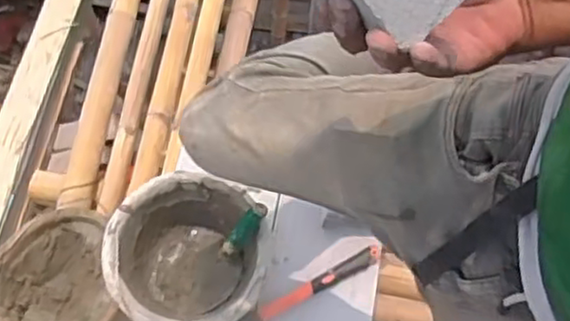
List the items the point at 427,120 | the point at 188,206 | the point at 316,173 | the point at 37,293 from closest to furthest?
the point at 427,120 → the point at 316,173 → the point at 188,206 → the point at 37,293

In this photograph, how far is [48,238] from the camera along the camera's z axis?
1307mm

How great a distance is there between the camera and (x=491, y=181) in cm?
61.4

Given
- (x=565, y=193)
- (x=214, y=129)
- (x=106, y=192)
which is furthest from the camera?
(x=106, y=192)

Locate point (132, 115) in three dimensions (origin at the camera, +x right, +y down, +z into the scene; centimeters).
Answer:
(-35.7, -10.4, 161.0)

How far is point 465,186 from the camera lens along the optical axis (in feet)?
2.056

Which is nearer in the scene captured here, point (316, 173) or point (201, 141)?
point (316, 173)

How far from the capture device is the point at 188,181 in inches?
43.75

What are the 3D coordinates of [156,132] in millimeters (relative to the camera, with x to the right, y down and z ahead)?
(-296, -65, 1589)

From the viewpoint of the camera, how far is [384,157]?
64.6 cm

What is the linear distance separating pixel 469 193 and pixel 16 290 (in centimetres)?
95.0

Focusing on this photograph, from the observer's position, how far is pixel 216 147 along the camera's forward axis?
0.802 m

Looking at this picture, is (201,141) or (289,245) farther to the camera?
(289,245)

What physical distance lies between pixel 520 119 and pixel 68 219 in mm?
956

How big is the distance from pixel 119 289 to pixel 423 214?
0.557 m

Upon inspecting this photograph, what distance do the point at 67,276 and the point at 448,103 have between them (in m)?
0.942

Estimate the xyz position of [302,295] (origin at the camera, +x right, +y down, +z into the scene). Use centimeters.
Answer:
(3.0, 23.1, 120.1)

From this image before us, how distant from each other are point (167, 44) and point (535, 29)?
129.5 centimetres

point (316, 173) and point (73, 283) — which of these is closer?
point (316, 173)

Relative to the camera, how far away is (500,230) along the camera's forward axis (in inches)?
23.45

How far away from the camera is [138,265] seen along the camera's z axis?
1111 mm

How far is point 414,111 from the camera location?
633 mm

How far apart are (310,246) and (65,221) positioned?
0.463m
